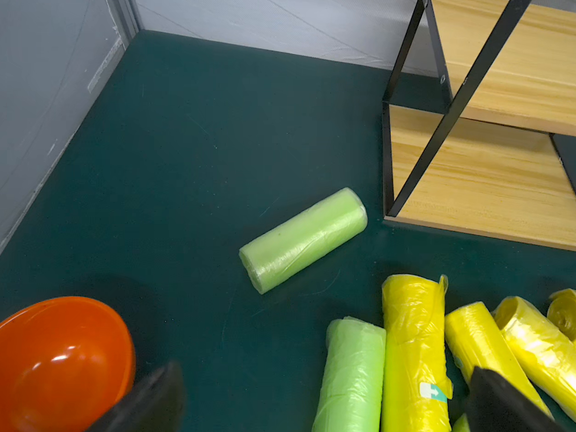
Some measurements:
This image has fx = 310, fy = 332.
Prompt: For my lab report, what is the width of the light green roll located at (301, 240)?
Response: Something like 0.048 metres.

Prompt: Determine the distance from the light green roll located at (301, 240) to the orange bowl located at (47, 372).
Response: I'd say 0.226 metres.

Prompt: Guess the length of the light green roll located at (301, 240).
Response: 0.137 metres.

